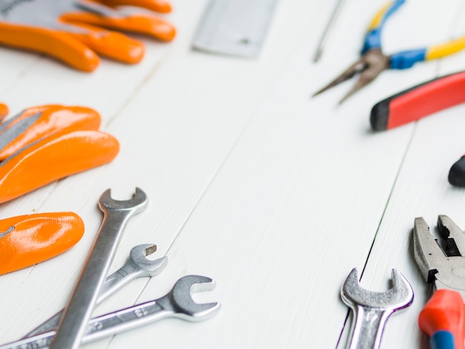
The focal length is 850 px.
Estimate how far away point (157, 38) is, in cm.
55.7
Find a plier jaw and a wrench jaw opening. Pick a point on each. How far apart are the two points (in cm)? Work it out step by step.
Plier jaw: at (362, 69), depth ≈ 51.8 cm
Wrench jaw opening: at (377, 298), depth ≈ 39.2 cm
Difference in the image plane ≈ 12.1 cm
Depth difference = 51.8 − 39.2 = 12.6 cm
Straight-line distance = √(difference in the image plane² + depth difference²) = √(12.1² + 12.6²) = 17.5 cm
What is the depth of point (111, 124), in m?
0.496
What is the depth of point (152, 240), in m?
0.429
